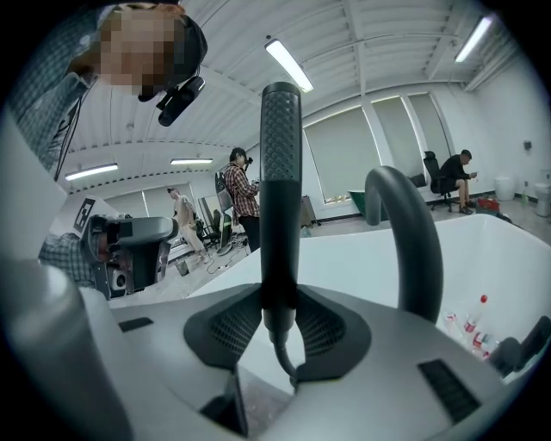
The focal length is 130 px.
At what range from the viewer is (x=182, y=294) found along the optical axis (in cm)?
170.6

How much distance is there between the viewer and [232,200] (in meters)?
1.380

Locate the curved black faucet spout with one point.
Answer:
(409,232)

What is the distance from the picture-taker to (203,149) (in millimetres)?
3067

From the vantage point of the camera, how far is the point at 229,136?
3.172 m

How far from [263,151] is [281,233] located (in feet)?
0.226

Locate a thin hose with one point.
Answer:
[284, 362]

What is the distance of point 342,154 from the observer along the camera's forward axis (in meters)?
2.945

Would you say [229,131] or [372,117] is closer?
[372,117]

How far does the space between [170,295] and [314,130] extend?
194.67 inches

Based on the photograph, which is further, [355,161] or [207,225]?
[207,225]

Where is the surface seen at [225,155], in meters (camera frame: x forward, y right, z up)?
(4.325, -1.940, 2.372)

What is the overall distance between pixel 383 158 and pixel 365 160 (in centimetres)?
44.2

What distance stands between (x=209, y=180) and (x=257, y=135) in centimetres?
280.8

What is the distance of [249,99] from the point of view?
1814 millimetres

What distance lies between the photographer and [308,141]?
10.729 ft

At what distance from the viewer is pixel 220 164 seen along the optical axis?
15.180 feet

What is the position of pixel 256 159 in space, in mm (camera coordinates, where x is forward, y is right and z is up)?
(4014, -681, 1967)

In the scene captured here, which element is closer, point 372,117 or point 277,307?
point 277,307
